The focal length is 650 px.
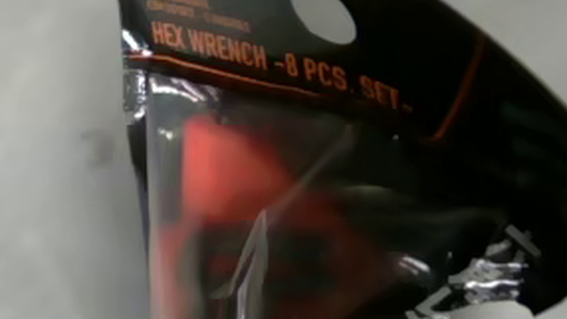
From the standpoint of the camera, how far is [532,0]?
0.121 meters

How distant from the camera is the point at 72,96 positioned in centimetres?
10.8

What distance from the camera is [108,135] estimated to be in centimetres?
11.0

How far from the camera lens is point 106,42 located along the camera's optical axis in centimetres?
10.7

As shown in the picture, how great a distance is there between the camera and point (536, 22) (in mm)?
122

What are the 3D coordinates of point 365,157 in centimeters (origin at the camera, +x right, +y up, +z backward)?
(1.3, 0.0, -10.6)

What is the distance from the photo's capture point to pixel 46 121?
108 millimetres

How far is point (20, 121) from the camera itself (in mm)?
107

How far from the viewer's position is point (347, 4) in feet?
0.349

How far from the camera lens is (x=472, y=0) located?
0.119 meters
